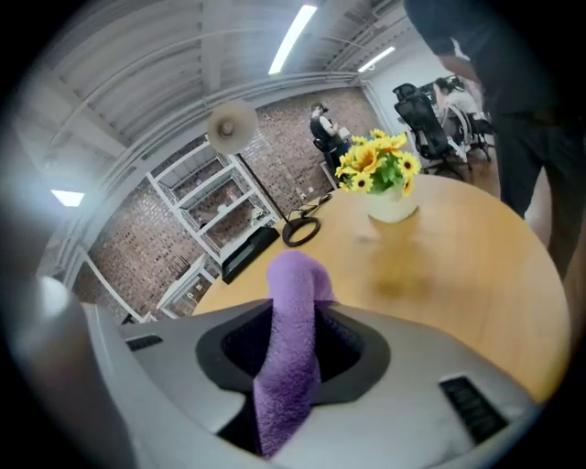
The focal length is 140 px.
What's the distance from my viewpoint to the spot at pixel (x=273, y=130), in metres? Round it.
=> Approximately 2.40 m
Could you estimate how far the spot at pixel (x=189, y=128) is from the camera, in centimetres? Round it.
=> Approximately 172 cm
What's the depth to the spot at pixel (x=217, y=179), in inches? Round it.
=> Approximately 67 in
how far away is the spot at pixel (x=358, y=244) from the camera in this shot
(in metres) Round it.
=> Approximately 0.28 m
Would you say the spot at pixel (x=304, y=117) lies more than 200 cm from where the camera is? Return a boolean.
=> True
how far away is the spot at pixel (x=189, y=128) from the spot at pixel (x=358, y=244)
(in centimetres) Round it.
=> Approximately 303 cm
